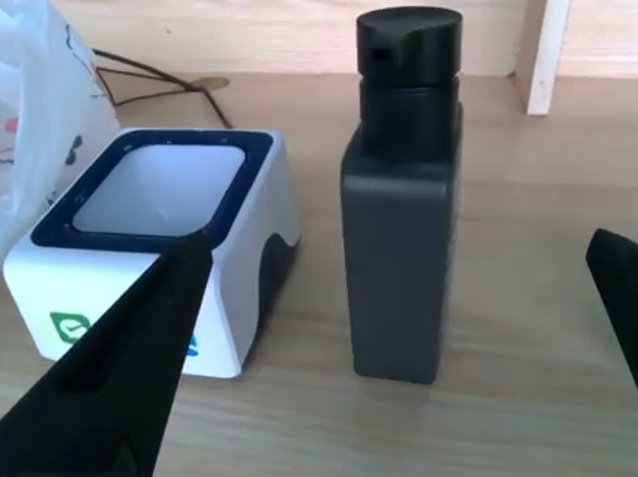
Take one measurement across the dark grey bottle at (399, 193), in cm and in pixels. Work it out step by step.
Physical size ≈ 3.4 cm
Edges: (340, 188), (455, 198)
Size in pixels = sqrt((455 - 340)^2 + (198 - 188)^2) = 115 px
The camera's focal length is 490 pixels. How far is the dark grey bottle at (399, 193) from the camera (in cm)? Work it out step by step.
Distance from the camera = focal length * physical size / size in pixels = 490 * 3.4 / 115 = 14.5 cm
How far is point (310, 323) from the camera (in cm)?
23.9
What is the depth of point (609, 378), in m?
0.206
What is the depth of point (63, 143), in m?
0.296
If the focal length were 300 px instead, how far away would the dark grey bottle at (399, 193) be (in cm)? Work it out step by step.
Distance from the camera = focal length * physical size / size in pixels = 300 * 3.4 / 115 = 8.9 cm
